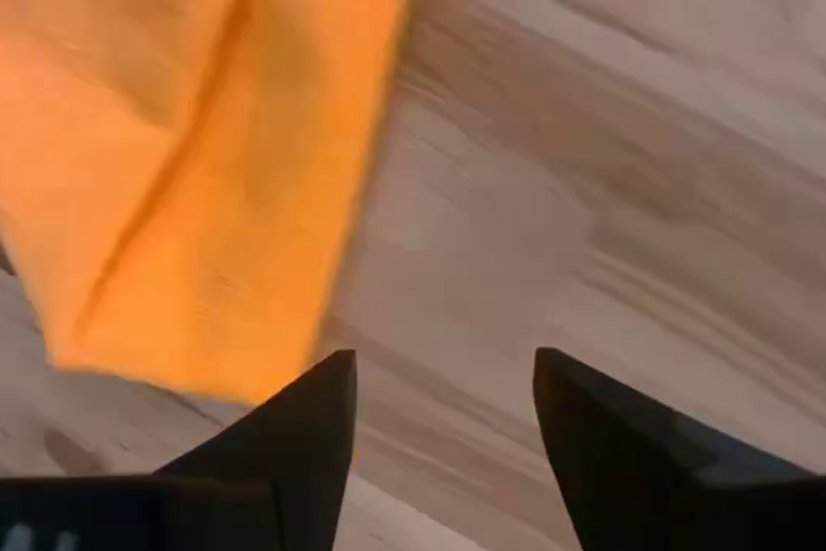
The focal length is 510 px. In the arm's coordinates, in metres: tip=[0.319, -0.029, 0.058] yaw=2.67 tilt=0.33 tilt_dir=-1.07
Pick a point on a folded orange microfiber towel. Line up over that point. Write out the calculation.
Folded orange microfiber towel: at (175, 187)
Spot straight below the gripper: (487, 305)
Offset right in the image ≈ -0.107 m
Offset up in the image ≈ 0.040 m
Image right, in the arm's axes = (cos(yaw), sin(yaw)) = (cos(2.67), sin(2.67)) = (-0.891, 0.454)
Image up, in the arm's axes = (-sin(yaw), cos(yaw)) = (-0.454, -0.891)
Move = offset right × image right + offset up × image up = -0.107 × (-0.891, 0.454) + 0.040 × (-0.454, -0.891) = (0.077, -0.084) m
New position = tip + move = (0.319, -0.029) + (0.077, -0.084) = (0.396, -0.113) m
Length of the move = √(0.077² + (-0.084)²) = 0.114 m
Already lined up (within 0.02 m)? 0.114 ≥ 0.02, so no
